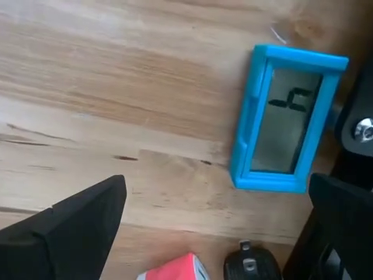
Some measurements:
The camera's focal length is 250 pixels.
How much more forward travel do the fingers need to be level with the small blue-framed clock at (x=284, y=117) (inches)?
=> 0.5
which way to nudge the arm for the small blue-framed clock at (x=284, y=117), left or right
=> right
